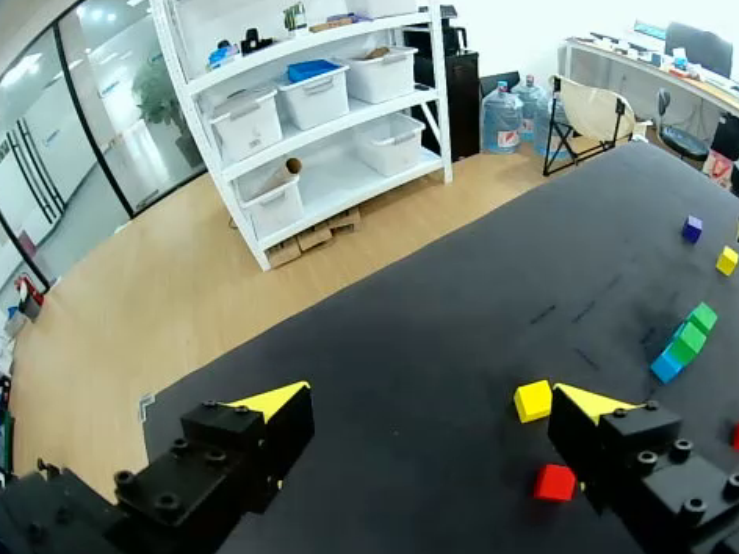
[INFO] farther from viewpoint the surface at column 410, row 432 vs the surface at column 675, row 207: the surface at column 675, row 207
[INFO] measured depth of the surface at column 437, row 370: 13.2 in
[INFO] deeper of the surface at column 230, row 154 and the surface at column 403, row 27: the surface at column 403, row 27
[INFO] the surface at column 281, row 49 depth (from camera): 39.8 in
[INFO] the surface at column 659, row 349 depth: 10.5 in
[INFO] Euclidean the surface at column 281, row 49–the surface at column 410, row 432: 51.2 in
